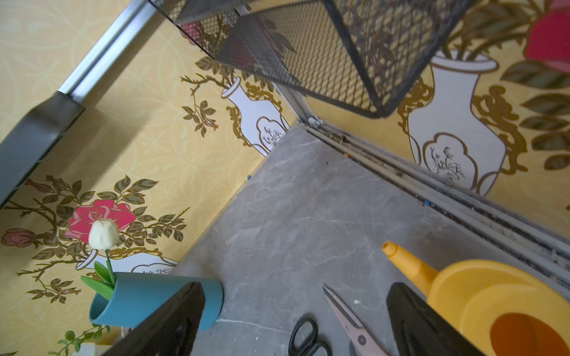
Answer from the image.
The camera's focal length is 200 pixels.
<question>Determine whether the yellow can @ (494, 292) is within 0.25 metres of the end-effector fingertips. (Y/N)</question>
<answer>Y</answer>
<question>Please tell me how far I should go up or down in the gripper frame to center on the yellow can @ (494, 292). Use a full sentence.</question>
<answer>The up/down move of the end effector in its own frame that lines it up with the yellow can @ (494, 292) is 0.066 metres down.</answer>
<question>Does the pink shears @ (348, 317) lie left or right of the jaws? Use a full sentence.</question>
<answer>To grasp the pink shears @ (348, 317), the jaws have to slide right.</answer>
